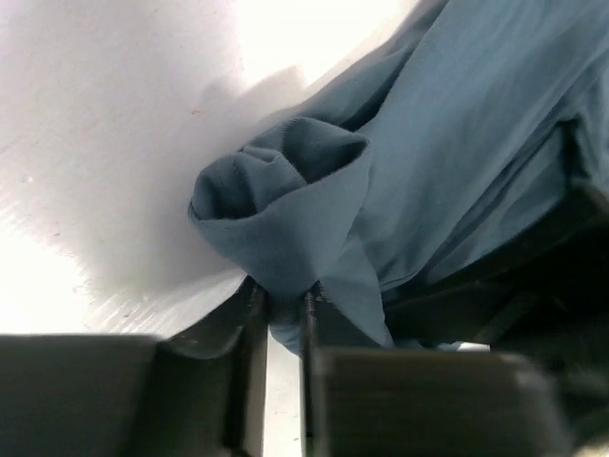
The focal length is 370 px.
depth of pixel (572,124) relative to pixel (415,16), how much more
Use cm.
6.0 centimeters

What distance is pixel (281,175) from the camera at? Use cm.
12.2 centimeters

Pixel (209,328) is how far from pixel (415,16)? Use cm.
13.8 centimeters

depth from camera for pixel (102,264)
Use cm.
12.4 centimeters

